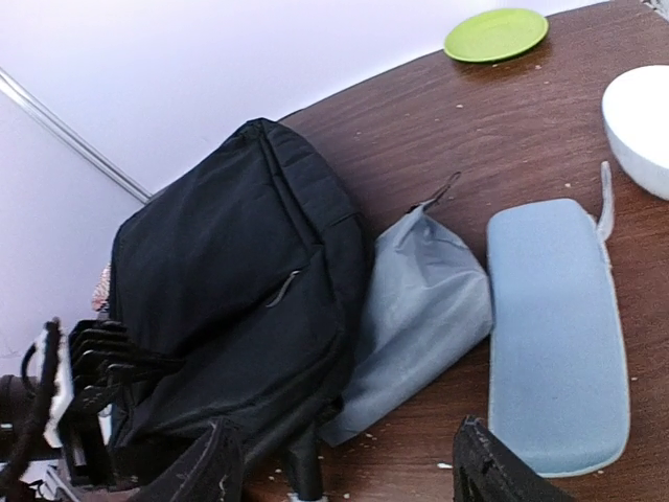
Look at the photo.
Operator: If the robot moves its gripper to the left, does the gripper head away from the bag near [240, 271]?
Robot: No
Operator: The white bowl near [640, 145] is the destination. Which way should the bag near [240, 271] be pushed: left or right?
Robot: right
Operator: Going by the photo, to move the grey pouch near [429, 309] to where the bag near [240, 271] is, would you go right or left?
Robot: left
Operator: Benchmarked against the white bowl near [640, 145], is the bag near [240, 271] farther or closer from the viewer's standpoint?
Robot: farther
